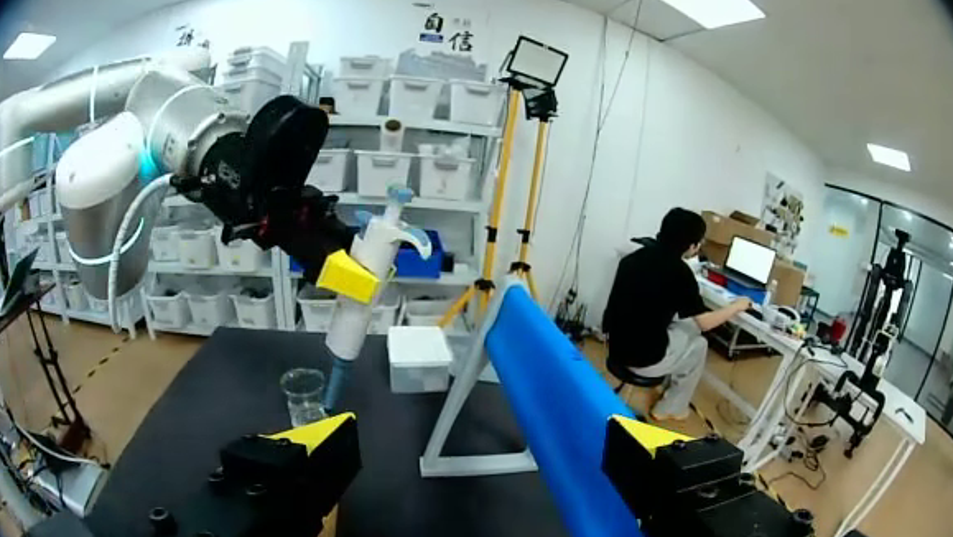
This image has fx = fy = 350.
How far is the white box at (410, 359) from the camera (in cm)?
58.7
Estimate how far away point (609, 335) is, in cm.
155.1
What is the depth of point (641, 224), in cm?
267.8
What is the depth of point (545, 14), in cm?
189.9
